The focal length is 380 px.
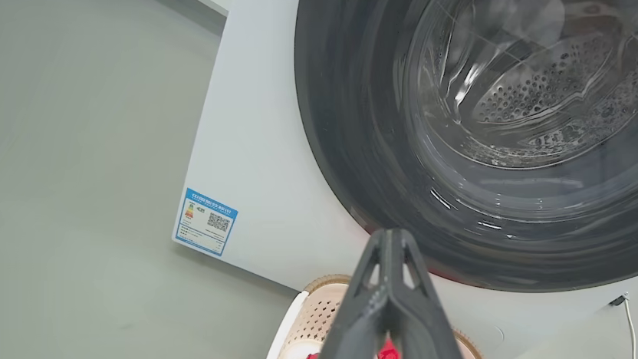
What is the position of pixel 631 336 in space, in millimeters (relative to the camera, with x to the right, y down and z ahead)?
(985, 489, 979)

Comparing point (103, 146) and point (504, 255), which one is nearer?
point (504, 255)

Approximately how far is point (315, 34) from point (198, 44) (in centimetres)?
84.3

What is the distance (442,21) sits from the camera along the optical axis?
0.348 m

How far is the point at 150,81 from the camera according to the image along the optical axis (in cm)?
90.8

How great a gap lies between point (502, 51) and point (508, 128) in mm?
85

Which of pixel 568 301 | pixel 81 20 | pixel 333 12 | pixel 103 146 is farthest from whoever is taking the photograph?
pixel 81 20

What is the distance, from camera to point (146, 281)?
57.4cm

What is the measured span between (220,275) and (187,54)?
0.648 m

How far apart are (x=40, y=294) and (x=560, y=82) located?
662 millimetres

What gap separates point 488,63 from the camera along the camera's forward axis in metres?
0.375

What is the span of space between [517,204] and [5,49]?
0.922m

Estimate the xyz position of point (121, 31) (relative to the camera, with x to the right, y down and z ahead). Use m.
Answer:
(-0.453, -0.342, 1.002)

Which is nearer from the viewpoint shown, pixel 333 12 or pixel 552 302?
pixel 333 12

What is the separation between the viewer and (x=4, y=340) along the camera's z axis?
17.98 inches

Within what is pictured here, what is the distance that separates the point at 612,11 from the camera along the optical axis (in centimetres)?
31.3

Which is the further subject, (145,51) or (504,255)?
(145,51)

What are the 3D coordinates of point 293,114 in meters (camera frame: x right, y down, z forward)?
(-0.025, -0.068, 0.423)

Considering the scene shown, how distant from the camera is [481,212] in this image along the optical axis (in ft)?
1.364

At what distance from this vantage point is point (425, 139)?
1.331 ft

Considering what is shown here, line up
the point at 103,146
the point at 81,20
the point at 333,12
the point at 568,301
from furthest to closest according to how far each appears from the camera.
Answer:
1. the point at 81,20
2. the point at 103,146
3. the point at 568,301
4. the point at 333,12

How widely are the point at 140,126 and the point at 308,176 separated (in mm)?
473

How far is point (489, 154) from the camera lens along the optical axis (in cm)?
41.8
